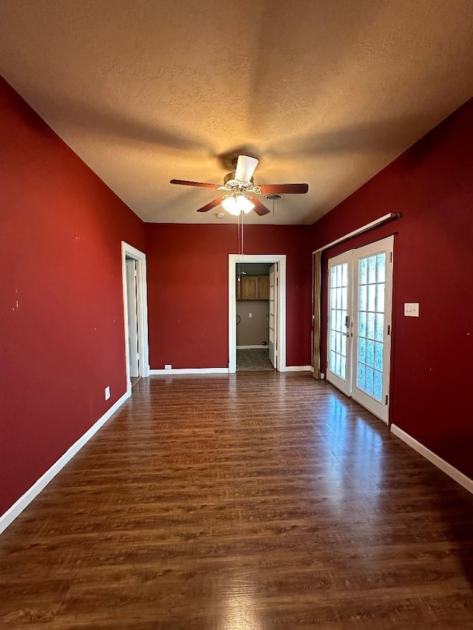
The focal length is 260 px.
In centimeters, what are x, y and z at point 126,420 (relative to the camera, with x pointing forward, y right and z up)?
(302, -127, -122)

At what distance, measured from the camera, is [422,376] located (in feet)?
7.59

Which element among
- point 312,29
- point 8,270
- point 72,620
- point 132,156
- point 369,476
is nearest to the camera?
point 72,620

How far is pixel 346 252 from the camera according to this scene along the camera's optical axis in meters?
3.62

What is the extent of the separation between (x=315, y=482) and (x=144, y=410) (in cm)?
220

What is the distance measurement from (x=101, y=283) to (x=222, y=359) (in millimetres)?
2600

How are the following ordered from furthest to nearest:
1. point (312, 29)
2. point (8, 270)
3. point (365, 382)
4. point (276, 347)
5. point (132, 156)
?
point (276, 347)
point (365, 382)
point (132, 156)
point (8, 270)
point (312, 29)

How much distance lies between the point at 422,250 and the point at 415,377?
1.14m

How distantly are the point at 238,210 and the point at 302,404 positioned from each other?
8.23 ft

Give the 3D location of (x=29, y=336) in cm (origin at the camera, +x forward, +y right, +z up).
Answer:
(180, -142, -15)

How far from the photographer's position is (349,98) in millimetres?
1779

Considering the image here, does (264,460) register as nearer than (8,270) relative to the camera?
No

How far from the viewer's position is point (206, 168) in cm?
271

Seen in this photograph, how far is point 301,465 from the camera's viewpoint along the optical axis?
215cm

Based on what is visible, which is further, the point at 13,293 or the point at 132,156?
the point at 132,156

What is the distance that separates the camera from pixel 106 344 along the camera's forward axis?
9.95 ft

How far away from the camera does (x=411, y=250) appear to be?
2.43 meters

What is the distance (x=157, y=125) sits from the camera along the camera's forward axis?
6.72 ft

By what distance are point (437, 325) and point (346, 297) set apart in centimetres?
154

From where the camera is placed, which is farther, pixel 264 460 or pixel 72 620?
pixel 264 460

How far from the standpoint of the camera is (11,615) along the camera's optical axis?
114 centimetres

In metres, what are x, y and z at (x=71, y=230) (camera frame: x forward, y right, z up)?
(2.33, -1.47, 0.75)

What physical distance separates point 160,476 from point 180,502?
0.35m
